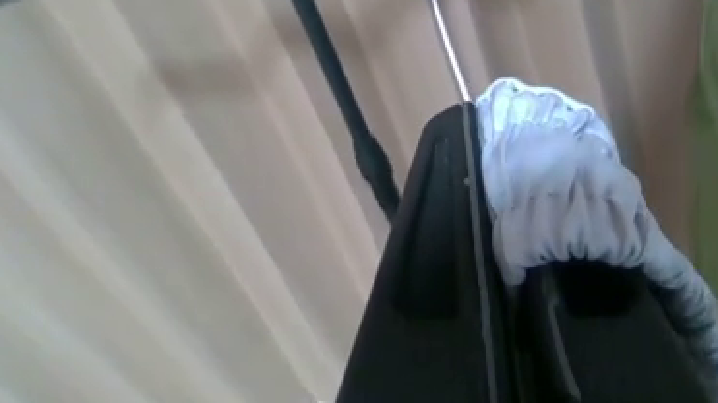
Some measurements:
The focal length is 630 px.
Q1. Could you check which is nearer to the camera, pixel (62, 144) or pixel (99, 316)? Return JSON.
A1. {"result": "pixel (62, 144)"}

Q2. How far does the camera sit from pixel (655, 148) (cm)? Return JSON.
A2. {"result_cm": 95.3}

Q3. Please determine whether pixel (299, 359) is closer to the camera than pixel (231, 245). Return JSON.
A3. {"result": false}

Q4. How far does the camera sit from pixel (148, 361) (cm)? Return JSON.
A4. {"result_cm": 118.6}

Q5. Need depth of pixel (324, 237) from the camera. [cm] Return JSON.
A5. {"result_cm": 101.1}

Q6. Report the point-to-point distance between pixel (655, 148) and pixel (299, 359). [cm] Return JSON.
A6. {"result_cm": 72.8}

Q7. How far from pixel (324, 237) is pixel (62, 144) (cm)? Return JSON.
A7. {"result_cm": 38.3}

